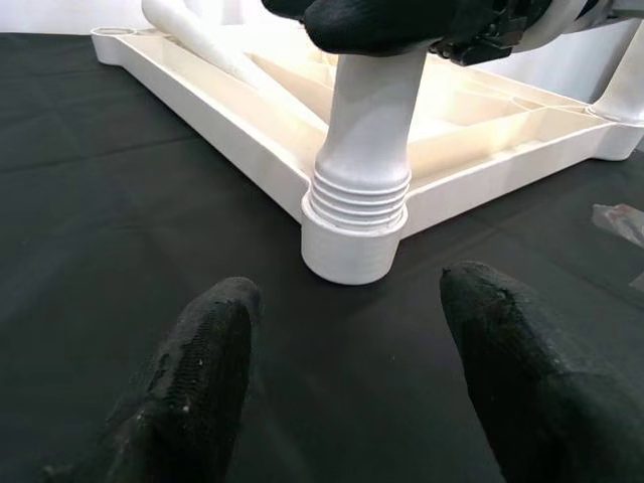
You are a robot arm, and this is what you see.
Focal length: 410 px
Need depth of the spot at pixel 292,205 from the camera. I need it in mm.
236
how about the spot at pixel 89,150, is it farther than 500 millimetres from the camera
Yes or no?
no
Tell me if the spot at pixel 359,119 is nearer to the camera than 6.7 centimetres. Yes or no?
no
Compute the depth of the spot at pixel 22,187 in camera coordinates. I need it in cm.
25
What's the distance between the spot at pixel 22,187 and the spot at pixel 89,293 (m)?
0.12
